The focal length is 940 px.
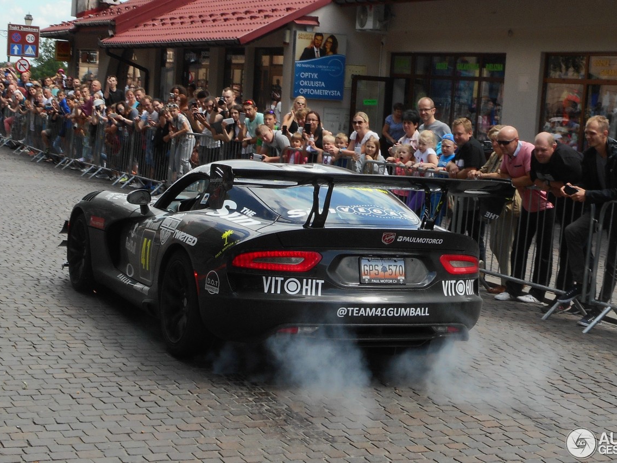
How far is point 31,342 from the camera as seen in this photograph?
6549mm

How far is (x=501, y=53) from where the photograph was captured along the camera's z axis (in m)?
17.5

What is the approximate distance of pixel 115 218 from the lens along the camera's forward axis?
7639mm

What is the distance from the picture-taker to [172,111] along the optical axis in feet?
54.8

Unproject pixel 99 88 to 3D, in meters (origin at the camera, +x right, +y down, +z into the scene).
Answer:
(-4.72, -3.24, 21.22)

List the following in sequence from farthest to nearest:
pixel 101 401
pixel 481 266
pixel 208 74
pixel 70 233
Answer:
1. pixel 208 74
2. pixel 481 266
3. pixel 70 233
4. pixel 101 401

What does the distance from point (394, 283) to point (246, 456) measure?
5.59ft

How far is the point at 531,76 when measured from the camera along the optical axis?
16685 mm

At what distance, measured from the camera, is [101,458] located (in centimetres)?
445

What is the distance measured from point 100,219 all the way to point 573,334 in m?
4.13

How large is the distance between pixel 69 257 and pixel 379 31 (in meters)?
13.1

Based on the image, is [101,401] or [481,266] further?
[481,266]

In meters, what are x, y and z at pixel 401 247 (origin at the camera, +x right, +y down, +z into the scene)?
(0.58, 0.10, 5.82)

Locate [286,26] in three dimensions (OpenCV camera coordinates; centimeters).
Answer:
(-49, -454, 2086)

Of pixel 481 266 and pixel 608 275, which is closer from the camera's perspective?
pixel 608 275

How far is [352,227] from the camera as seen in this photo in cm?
603

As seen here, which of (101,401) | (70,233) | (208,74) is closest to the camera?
(101,401)

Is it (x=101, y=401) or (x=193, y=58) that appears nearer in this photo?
(x=101, y=401)

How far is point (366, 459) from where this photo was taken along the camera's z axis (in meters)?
4.65

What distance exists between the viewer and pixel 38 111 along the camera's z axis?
2361cm

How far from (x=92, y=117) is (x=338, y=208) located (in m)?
14.6

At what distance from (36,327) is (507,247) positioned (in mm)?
4974

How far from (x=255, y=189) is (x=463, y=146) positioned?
4.57m
